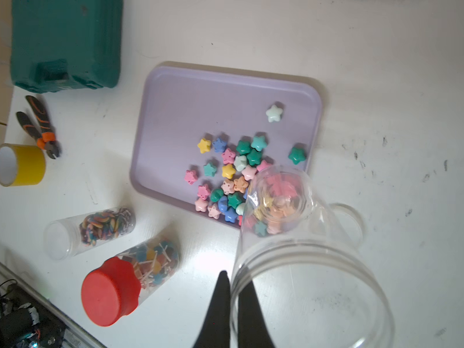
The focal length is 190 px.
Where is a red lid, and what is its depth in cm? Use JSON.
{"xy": [111, 288], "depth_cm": 23.9}
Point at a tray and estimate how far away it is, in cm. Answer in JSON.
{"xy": [196, 104], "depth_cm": 34.5}
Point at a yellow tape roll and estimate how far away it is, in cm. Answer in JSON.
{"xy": [20, 163], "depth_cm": 43.8}
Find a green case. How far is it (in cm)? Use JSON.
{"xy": [66, 36], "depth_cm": 37.4}
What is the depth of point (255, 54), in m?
0.315
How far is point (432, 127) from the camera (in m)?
0.245
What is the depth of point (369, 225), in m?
0.266
